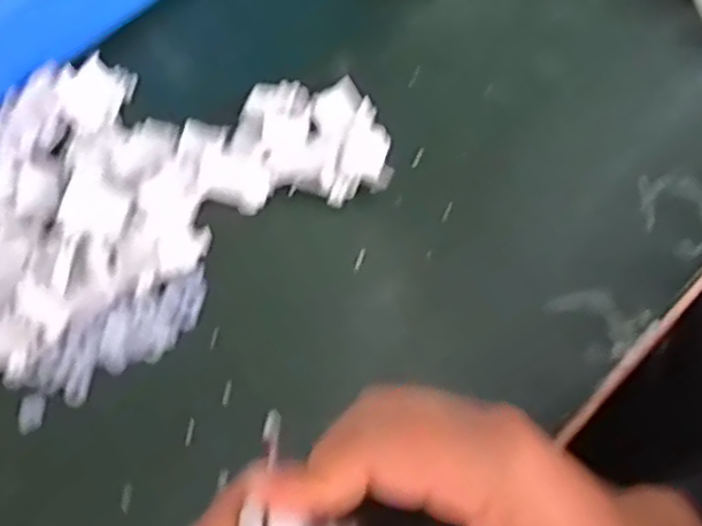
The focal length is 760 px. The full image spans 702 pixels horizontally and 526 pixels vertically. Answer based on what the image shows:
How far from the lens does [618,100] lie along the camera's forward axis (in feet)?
1.278

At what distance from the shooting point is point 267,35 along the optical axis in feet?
1.407

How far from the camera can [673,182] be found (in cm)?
37.3

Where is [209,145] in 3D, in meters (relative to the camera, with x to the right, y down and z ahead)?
(-0.071, -0.060, 0.380)

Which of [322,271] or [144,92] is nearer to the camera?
[322,271]

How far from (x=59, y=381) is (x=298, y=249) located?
123mm

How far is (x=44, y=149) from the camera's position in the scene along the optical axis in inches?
15.20

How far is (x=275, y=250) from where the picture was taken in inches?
14.79

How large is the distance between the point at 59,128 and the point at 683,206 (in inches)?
12.45

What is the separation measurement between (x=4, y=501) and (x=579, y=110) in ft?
1.093

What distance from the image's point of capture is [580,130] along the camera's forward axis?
0.386m

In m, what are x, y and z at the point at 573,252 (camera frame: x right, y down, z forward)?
(0.108, -0.007, 0.370)

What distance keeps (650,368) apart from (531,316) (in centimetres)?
19.3

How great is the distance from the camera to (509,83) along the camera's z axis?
39.7 cm

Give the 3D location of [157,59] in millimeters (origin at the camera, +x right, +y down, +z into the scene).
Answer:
(-109, -117, 423)

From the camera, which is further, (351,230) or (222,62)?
(222,62)

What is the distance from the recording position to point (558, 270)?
0.368 metres

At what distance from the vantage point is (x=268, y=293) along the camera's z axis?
0.372 m

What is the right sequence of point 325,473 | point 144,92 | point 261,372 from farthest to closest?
point 144,92
point 261,372
point 325,473

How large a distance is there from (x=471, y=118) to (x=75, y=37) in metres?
0.212

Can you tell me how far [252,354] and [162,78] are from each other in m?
0.167

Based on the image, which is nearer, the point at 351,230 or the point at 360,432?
the point at 360,432

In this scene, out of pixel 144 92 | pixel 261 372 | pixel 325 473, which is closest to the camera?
pixel 325 473
